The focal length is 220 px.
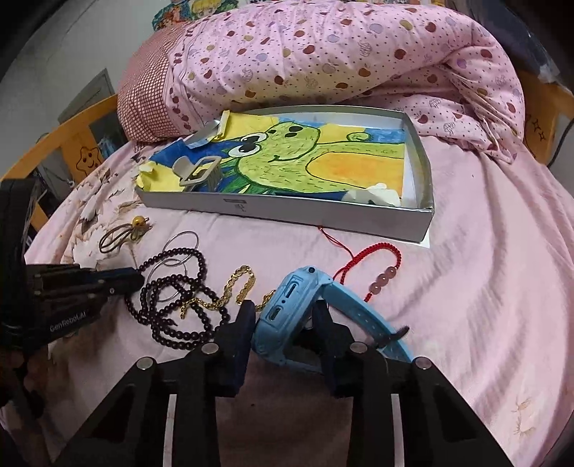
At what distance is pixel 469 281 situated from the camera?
0.11 metres

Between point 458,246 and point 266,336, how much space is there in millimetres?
159

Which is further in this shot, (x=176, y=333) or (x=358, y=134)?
(x=358, y=134)

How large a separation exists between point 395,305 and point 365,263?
0.127 ft

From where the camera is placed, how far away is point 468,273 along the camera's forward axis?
0.389ft

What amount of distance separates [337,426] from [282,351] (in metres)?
0.05

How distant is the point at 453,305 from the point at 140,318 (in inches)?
9.16

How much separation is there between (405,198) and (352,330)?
14.3 centimetres

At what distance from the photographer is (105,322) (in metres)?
0.15

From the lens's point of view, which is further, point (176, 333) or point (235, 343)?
point (176, 333)

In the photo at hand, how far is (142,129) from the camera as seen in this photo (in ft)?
1.32

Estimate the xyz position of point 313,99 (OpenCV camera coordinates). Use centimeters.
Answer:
(5.2, -26.3, 31.6)

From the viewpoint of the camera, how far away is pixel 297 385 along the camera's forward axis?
4.05 inches

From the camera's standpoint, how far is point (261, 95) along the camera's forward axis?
0.32 m

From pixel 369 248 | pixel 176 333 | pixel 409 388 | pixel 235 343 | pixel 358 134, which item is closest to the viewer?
pixel 409 388

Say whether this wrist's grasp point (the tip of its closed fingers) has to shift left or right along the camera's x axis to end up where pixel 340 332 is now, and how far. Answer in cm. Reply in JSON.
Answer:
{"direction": "right", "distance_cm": 2.3}

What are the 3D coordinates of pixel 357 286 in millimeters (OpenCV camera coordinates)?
(50, 24, 140)

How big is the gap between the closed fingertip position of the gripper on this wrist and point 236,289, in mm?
45

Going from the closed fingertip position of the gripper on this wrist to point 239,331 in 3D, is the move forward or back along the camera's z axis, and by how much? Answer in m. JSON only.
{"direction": "back", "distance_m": 0.040}

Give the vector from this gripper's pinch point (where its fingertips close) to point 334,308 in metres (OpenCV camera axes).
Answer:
(0.030, -0.001, 0.000)

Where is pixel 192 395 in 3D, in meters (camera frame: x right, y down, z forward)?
(-0.028, 0.044, 0.053)

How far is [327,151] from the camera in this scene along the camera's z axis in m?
0.27

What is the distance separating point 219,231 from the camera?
7.97 inches

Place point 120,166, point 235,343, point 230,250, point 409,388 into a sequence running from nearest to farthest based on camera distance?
point 409,388 < point 235,343 < point 230,250 < point 120,166

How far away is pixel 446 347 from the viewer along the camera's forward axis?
0.10 meters

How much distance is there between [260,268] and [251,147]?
0.23 m

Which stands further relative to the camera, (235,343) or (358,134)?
(358,134)
